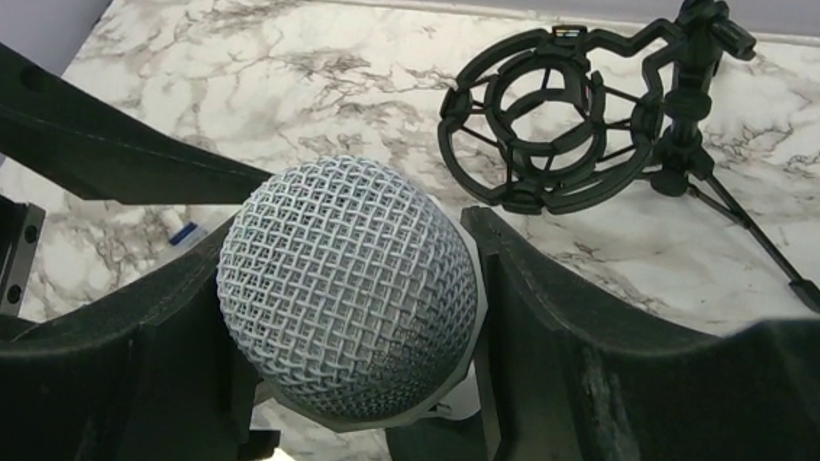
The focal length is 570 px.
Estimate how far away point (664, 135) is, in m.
0.358
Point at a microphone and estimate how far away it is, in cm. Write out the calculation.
Location: (351, 289)
Endpoints: (336, 157), (366, 427)
Apparent size = √((366 - 336)² + (427 - 157)²) = 272 px
Actual size ≈ 4.6 cm
Distance from the camera = focal length × actual size / apparent size = 570 × 4.6 / 272 = 9.6 cm
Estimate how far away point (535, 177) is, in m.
0.247
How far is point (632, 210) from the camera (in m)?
0.411
